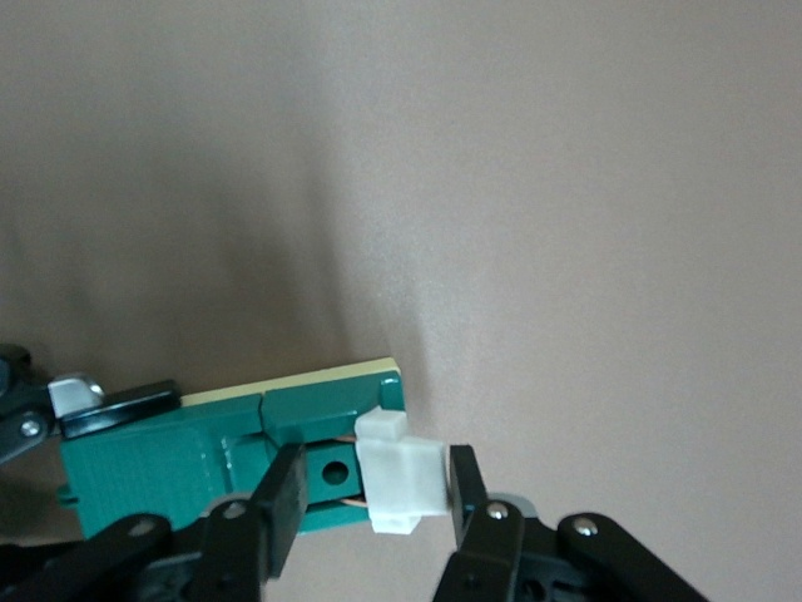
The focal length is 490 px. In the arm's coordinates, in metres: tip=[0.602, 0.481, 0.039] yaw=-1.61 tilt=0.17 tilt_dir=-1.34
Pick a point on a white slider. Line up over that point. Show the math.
White slider: at (401, 484)
Going straight down, the gripper lands at: (372, 479)
Error right in the picture: about 0.008 m
Error up in the picture: about 0.001 m
Picture right, in the arm's axes = (cos(yaw), sin(yaw)) = (cos(-1.61), sin(-1.61)) = (-0.039, -0.999)
Picture up, in the arm's axes = (-sin(yaw), cos(yaw)) = (0.999, -0.039)
Move = error right * picture right + error up * picture up = 0.008 * (-0.039, -0.999) + 0.001 * (0.999, -0.039) = (0.001, -0.008) m
New position = tip + move = (0.602, 0.481) + (0.001, -0.008) = (0.603, 0.473) m
Length of the move = sqrt(0.001^2 + (-0.008)^2) = 0.008 m
Lined up to begin with (within 0.02 m)? 0.008 < 0.02, so yes
